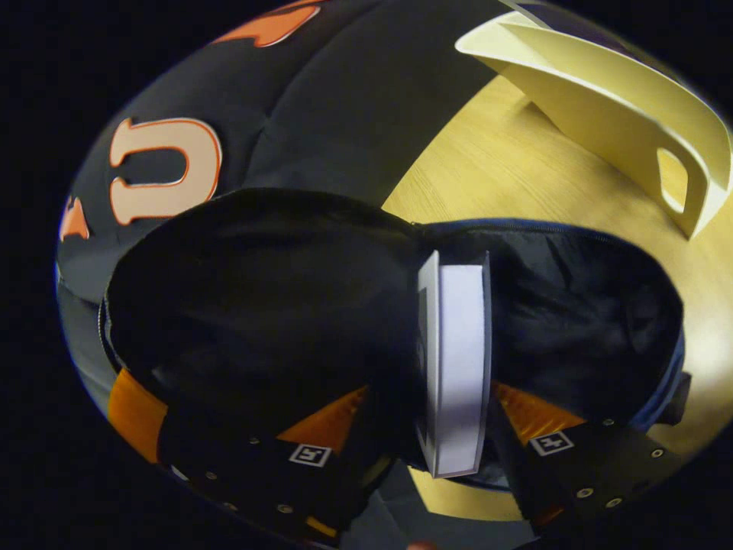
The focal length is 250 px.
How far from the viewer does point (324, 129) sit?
346 millimetres

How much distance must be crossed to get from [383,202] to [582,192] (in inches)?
17.24

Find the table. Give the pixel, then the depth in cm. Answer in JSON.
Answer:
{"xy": [534, 183], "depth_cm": 22.8}

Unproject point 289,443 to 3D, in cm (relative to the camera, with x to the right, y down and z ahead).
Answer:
(-3.3, 7.0, 6.8)

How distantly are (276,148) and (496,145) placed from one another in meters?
0.361

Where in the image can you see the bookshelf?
(611,99)

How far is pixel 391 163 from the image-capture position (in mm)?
454

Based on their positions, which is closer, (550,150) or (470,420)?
(470,420)

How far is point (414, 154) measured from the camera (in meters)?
0.441

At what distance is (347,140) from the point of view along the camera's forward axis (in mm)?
378

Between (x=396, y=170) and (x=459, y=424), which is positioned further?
(x=396, y=170)

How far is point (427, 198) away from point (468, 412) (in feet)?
1.347

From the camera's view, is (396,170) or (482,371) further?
(396,170)

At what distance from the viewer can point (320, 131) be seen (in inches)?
13.65

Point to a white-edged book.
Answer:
(454, 359)

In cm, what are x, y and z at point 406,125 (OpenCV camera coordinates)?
(5.9, -31.8, 37.4)

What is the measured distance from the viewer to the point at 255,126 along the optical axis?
11.74 inches

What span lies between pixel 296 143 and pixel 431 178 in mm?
259

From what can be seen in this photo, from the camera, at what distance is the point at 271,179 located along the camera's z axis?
1.350 ft

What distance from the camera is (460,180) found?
34.8cm
